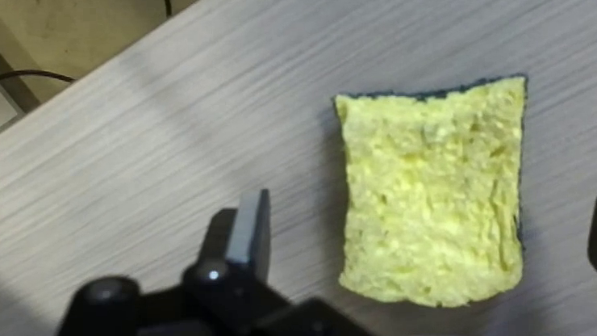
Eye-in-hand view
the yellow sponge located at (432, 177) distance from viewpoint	16.2 centimeters.
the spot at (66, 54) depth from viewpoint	116.1 centimeters.
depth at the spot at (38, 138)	19.0 centimeters.
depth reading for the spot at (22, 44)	116.2 centimeters.
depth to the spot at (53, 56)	116.5 centimeters.
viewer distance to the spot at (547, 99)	17.1 centimeters.
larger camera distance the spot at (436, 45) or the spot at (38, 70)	The spot at (38, 70).
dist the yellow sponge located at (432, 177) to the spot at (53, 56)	115.0 centimeters.
